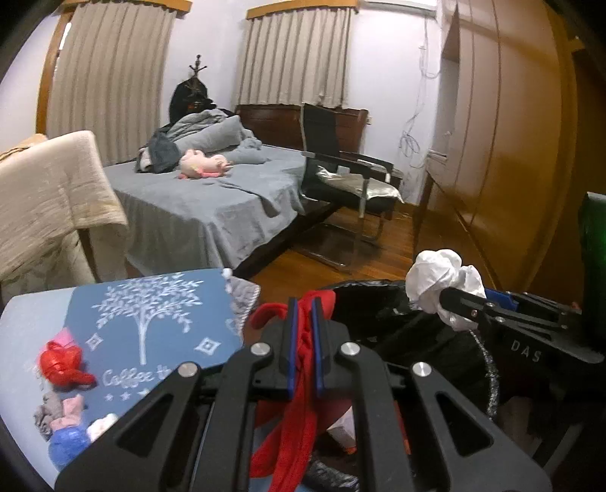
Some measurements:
Question: Distance from camera to pixel [315, 116]: does it exceed 2 feet?
Answer: yep

Question: Find the distance between pixel [315, 116] and pixel [492, 178]. Give it in feet. Number only.
Answer: 3.7

Question: Can you tell how far pixel [166, 72] is from the camera? Give it in feet. Number only.
Answer: 6.2

Question: What distance is pixel [160, 145] from the camera at? Give it in feet. Number only.
Answer: 4.3

